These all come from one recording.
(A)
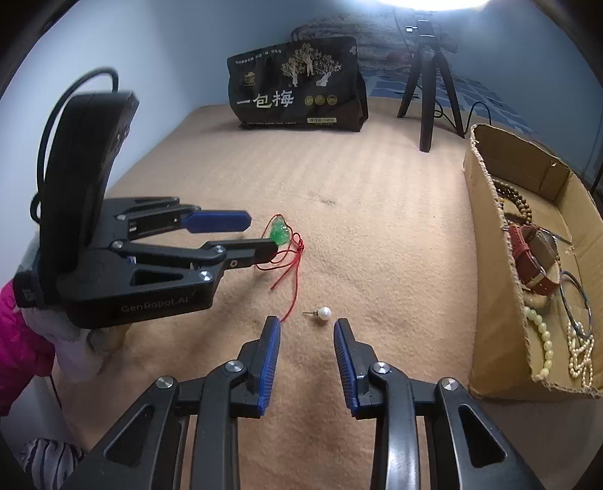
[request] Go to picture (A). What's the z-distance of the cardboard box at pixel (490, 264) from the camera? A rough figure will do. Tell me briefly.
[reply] About 11cm.
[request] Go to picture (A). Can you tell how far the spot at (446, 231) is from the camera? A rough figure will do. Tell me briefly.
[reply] That's 17cm.
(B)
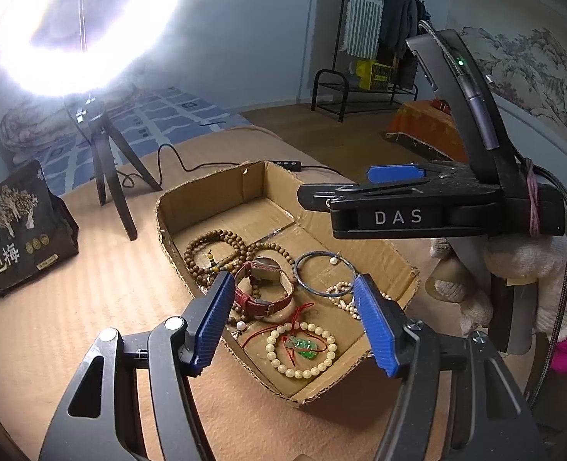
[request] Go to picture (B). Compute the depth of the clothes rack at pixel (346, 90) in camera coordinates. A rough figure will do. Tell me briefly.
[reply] I'd say 148cm.
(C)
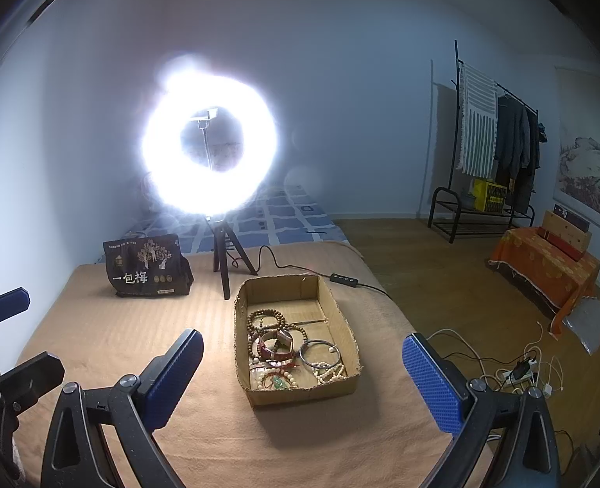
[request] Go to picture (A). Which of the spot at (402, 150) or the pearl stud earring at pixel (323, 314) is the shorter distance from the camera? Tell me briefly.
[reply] The pearl stud earring at pixel (323, 314) is the nearer one.
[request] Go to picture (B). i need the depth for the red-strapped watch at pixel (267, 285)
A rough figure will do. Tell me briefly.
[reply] It's 25cm away.
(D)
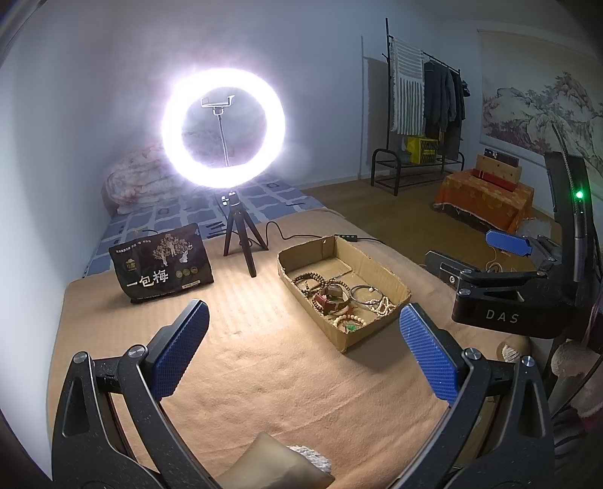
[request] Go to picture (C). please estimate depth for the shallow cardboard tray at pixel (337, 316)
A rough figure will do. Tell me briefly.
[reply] Somewhere near 41cm.
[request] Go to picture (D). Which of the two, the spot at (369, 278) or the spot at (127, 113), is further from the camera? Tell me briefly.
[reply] the spot at (127, 113)
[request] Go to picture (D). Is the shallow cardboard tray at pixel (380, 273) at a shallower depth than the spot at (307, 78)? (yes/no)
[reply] Yes
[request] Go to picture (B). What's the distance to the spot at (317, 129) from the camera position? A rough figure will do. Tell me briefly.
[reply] Close to 149cm.
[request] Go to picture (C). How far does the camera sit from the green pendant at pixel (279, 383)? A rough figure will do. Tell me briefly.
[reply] The depth is 32cm.
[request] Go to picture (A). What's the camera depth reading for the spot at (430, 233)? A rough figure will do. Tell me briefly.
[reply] I'd estimate 17cm.
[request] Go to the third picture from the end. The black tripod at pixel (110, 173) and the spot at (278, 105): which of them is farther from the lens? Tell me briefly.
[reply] Farther: the spot at (278, 105)
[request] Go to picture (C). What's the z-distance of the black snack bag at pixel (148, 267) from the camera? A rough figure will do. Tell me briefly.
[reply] Close to 51cm.
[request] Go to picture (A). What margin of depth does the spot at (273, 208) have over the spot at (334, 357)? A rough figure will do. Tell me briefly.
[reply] The spot at (273, 208) is 9cm farther back.
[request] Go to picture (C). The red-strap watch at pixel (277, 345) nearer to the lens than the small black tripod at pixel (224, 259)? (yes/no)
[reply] Yes
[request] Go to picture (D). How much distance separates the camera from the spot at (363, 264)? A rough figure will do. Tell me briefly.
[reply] 51cm or so.
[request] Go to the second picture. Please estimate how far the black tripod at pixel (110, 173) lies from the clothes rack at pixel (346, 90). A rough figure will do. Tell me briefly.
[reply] Around 169cm, point to point.
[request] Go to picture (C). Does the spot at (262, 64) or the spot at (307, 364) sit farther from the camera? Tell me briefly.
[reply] Looks like the spot at (262, 64).
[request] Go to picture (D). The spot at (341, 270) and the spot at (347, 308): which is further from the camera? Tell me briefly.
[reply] The spot at (341, 270) is the farther one.
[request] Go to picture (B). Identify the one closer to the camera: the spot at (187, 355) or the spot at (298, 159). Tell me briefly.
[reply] The spot at (187, 355) is nearer the lens.
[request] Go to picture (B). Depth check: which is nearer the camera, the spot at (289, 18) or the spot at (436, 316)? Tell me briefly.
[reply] The spot at (436, 316) is in front.
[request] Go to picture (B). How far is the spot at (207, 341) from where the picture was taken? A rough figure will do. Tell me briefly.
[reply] 8cm from the camera.
